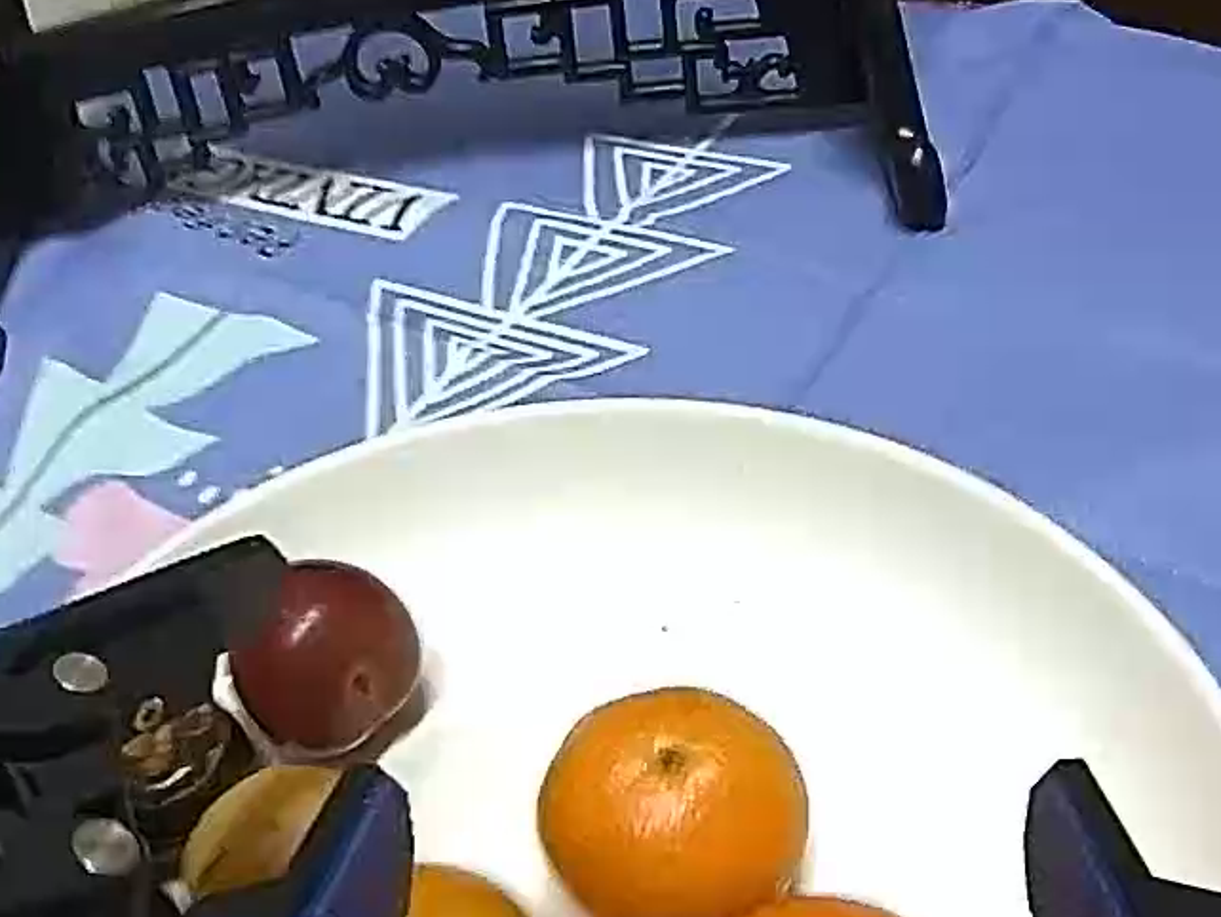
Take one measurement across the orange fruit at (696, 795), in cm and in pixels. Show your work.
Actual size ≈ 4.3 cm
Endpoints: (561, 876), (784, 744)
Size in pixels = √((784 - 561)² + (876 - 744)²) = 259 px
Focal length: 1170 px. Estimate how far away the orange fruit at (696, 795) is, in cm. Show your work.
Distance from the camera = focal length × actual size / size in pixels = 1170 × 4.3 / 259 = 19.4 cm
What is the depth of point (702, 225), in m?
0.397
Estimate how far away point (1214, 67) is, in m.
0.466
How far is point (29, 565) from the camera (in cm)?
29.3
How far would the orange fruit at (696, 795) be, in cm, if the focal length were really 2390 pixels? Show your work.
Distance from the camera = focal length × actual size / size in pixels = 2390 × 4.3 / 259 = 39.7 cm
